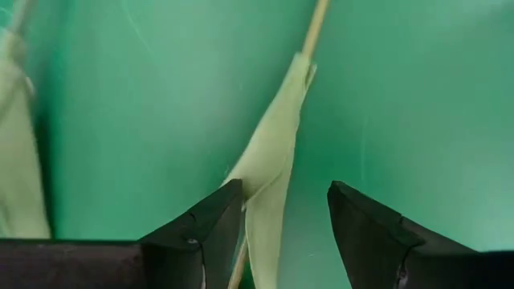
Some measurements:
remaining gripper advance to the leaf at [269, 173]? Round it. About 1 cm
